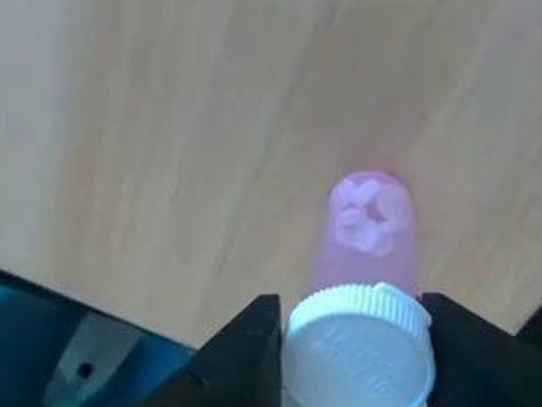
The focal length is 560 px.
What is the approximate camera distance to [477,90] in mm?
128

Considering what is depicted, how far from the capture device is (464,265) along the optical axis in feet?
0.501

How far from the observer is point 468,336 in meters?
0.081

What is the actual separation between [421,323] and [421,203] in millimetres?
66

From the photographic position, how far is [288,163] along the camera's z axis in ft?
0.488

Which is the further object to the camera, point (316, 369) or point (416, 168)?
point (416, 168)

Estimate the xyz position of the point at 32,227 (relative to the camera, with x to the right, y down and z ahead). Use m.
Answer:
(-0.074, 0.008, 0.180)

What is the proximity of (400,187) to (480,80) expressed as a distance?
3.1 centimetres

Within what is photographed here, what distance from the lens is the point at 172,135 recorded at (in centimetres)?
15.2

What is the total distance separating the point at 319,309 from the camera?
0.083 metres

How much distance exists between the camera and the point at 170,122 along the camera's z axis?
150mm

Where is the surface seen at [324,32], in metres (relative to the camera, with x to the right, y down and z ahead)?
(0.012, -0.039, 0.130)

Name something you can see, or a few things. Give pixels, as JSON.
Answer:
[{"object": "small translucent pink pill bottle", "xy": [364, 250]}]

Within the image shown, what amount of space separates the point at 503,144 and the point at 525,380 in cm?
7.9

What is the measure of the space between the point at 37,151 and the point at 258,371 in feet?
0.379

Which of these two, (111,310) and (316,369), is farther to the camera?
(111,310)

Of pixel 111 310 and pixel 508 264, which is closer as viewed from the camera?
pixel 508 264

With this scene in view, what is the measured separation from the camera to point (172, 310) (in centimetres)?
18.6
